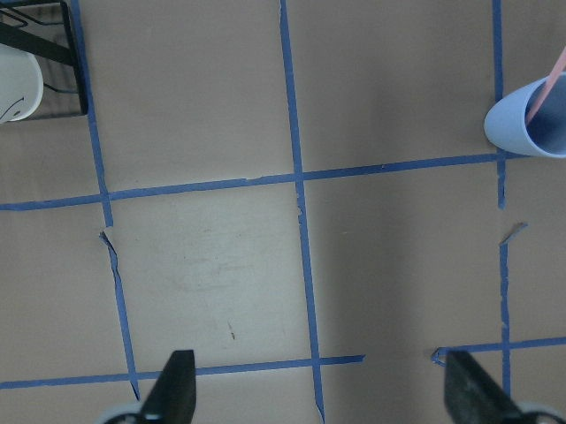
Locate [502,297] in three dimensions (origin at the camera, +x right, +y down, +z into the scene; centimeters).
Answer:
(26.8, 10.7, 50.7)

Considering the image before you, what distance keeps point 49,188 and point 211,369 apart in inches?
12.09

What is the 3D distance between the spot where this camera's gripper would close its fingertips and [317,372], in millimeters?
398

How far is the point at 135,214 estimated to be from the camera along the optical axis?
1.658ft

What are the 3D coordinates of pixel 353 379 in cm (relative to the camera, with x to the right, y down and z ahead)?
(8.6, 21.8, 52.9)

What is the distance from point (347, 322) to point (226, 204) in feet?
0.697

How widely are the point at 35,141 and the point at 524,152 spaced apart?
552 mm

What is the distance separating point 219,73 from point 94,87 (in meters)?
0.151

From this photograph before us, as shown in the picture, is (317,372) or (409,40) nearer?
(409,40)

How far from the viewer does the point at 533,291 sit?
50.5 cm

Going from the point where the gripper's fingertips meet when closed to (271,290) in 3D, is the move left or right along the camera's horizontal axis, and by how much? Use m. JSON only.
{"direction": "left", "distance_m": 0.032}

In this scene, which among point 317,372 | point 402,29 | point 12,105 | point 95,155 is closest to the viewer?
point 12,105

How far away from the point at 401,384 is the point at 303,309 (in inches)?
6.35

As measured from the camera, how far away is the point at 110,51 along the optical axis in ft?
1.569

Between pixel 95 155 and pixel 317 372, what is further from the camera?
pixel 317 372

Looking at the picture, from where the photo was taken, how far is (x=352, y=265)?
0.507 meters

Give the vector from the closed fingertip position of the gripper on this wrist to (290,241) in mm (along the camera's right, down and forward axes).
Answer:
(-7, -21, 345)

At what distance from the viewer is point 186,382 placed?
5.19 inches

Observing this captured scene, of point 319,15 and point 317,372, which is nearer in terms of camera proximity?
point 319,15

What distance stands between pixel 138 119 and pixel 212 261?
194 millimetres

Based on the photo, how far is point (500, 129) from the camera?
434 mm

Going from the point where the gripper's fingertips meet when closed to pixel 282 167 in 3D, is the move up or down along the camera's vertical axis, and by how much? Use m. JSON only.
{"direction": "up", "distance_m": 0.111}

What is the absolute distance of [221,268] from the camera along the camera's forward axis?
0.512 metres

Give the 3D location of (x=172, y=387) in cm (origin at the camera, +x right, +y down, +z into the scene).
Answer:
(-3.4, 5.2, 12.0)

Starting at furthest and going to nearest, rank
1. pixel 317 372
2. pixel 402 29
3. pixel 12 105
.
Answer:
1. pixel 317 372
2. pixel 402 29
3. pixel 12 105

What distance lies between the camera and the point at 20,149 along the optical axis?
49.8 centimetres

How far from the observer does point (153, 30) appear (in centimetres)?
47.4
